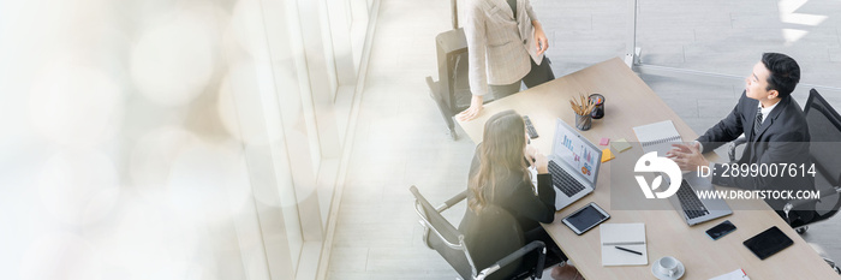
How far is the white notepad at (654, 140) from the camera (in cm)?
416.4
